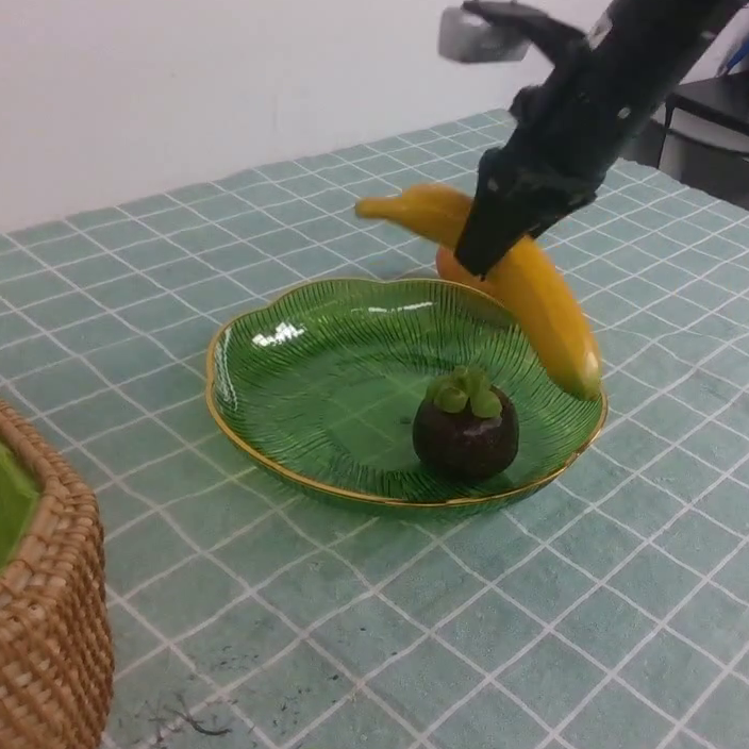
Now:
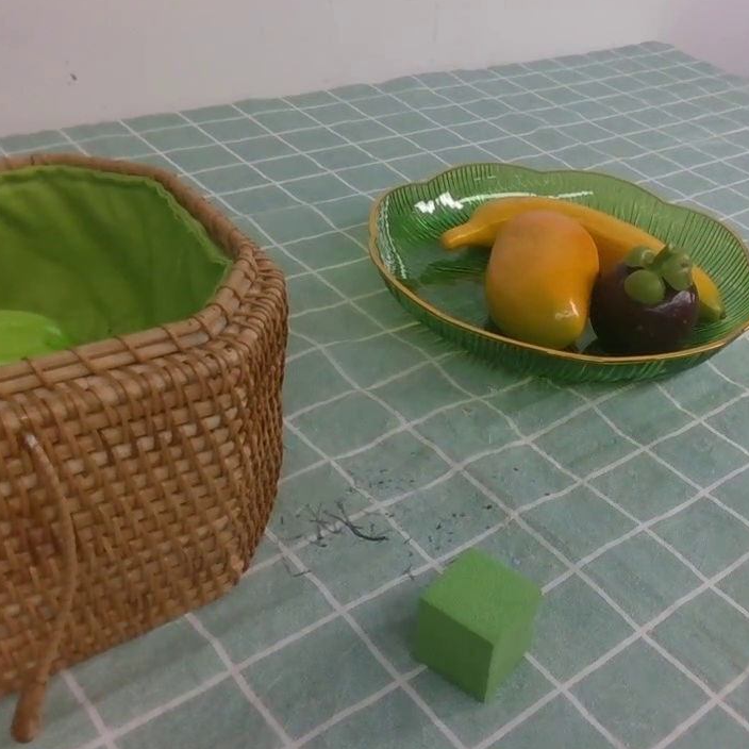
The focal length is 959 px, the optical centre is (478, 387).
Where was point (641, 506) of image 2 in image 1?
[487, 654]
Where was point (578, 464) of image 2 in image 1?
[425, 612]
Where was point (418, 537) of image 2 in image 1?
[263, 723]
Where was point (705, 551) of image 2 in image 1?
[550, 697]
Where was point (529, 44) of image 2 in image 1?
[373, 129]
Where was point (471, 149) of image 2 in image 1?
[317, 250]
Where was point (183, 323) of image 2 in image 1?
out of view
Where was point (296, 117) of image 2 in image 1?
[135, 227]
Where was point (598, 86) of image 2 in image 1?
[445, 165]
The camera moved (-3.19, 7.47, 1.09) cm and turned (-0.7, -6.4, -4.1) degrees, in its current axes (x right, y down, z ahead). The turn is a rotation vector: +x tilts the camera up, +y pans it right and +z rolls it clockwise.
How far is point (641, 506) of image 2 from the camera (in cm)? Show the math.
In image 1: (487, 654)
Lens distortion: small
Without the rotation = (487, 654) rotated by (0.7, 6.4, 4.1) degrees = (576, 647)
Parallax in y = 647 - 506 = 141 px
Pixels from centre = 647 - 387 = 260 px
Depth = (focal length · move down - pixels from centre · move ahead) / parallax = (959 · 7.47 - 260 · 1.09) / 141 = (7163.73 - 283.4) / 141 = 6880.33 / 141 = 48.8 cm
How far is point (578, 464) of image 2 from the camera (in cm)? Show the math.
In image 1: (425, 612)
Lens distortion: small
Without the rotation = (425, 612) rotated by (0.7, 6.4, 4.1) degrees = (517, 599)
Parallax in y = 599 - 464 = 135 px
Pixels from centre = 599 - 387 = 212 px
Depth = (focal length · move down - pixels from centre · move ahead) / parallax = (959 · 7.47 - 212 · 1.09) / 135 = (7163.73 - 231.08) / 135 = 6932.65 / 135 = 51.4 cm
